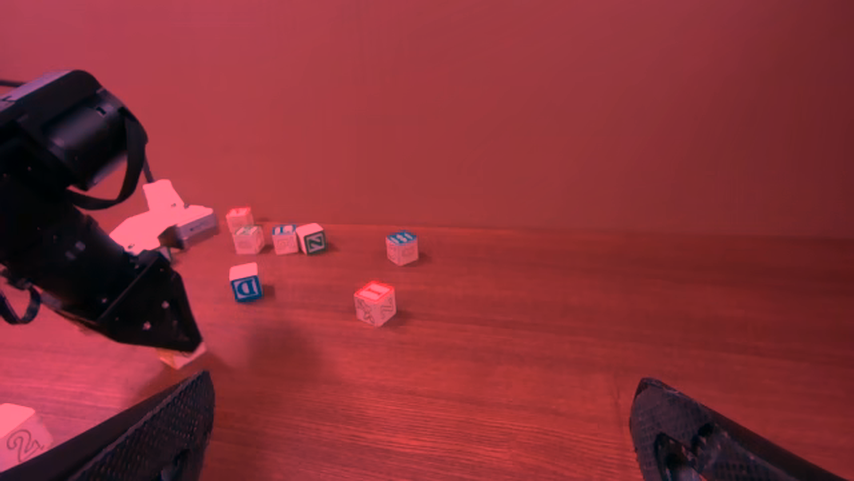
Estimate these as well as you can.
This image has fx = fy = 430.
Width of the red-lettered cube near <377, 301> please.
0.041 m.
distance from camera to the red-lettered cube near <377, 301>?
0.414 m.
